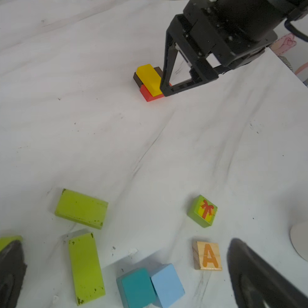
**Along the line the hand is pointing, how far ahead of the fingertips does the tower at (149, 82) lie?**
About 31.4 centimeters

**How far apart sideways are the gripper tips and the tower at (149, 82), and in what direction?**
Right 4.4 centimeters

